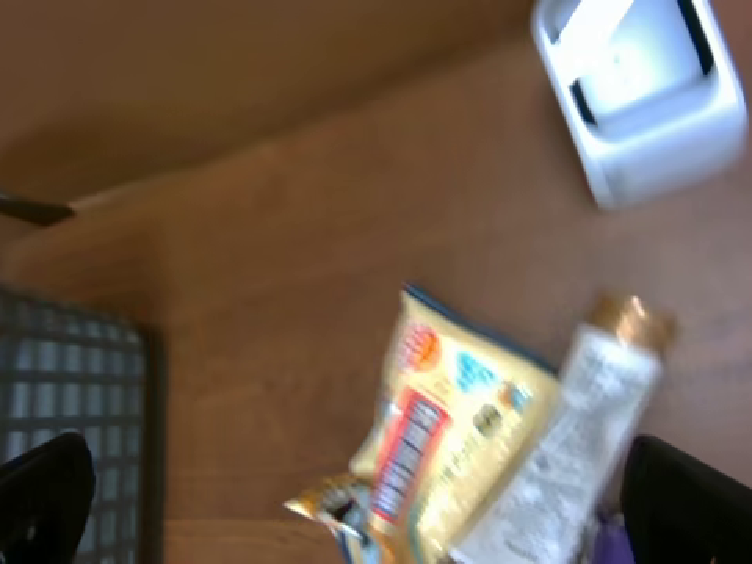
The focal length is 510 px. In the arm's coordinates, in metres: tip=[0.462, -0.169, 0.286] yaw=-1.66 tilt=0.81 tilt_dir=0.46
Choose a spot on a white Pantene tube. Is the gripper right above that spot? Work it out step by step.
White Pantene tube: pixel (527, 531)
Where the gripper would land: (543, 415)
Error right in the image ≈ -0.016 m
Error up in the image ≈ -0.072 m
Image right, in the arm's axes = (cos(yaw), sin(yaw)) = (cos(-1.66), sin(-1.66)) = (-0.089, -0.996)
Image up, in the arm's axes = (-sin(yaw), cos(yaw)) = (0.996, -0.089)
Move = error right × image right + error up × image up = -0.016 × (-0.089, -0.996) + (-0.072) × (0.996, -0.089) = (-0.070, 0.022) m
Target = tip + move = (0.462, -0.169) + (-0.070, 0.022) = (0.392, -0.147) m
Distance to move = √((-0.070)² + 0.022²) = 0.073 m
Lined up (within 0.02 m)? 0.073 ≥ 0.02, so no
